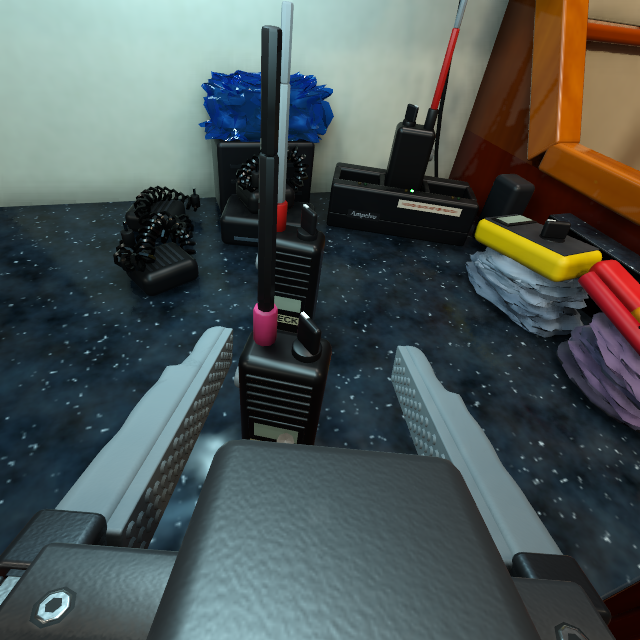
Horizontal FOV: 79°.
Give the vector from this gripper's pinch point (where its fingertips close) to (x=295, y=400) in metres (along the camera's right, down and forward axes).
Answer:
(-0.011, 0.031, 0.051)

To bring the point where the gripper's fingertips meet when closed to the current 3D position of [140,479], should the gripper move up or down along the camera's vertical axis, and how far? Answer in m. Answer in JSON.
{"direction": "down", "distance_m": 0.019}

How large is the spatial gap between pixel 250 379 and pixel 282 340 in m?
0.028

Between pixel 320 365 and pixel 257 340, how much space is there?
0.124 feet

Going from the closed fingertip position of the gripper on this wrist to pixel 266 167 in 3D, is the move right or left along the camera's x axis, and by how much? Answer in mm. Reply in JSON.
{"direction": "left", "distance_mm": 18}

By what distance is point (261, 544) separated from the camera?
0.035 m

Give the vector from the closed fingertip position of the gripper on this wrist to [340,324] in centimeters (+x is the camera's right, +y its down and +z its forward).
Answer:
(2.4, -1.0, 23.5)

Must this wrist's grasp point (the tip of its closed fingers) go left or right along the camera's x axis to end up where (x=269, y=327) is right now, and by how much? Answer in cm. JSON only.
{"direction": "left", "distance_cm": 2.4}

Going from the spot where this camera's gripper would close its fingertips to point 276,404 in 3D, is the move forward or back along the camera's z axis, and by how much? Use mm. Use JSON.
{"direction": "forward", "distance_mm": 56}

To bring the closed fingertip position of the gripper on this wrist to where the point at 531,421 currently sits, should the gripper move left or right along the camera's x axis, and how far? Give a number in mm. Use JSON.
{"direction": "right", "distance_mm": 188}

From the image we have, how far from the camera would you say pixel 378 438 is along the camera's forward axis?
1.010 feet

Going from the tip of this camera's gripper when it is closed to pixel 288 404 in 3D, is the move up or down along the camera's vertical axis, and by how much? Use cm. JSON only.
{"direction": "down", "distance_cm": 3.3}

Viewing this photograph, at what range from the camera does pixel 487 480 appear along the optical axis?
3.63 inches

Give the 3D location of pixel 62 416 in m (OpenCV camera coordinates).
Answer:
(-0.195, 0.073, 0.292)

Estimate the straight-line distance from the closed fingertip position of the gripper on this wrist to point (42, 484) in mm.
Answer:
221

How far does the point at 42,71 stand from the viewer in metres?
0.427

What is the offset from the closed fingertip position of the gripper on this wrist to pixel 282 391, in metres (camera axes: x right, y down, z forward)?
(-0.018, 0.025, 0.046)

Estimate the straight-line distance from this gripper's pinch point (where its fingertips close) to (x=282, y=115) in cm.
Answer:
17.4

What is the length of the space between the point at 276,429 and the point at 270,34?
19.7 centimetres

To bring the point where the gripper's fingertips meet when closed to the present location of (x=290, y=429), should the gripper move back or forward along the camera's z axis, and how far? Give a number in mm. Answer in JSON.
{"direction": "forward", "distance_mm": 69}
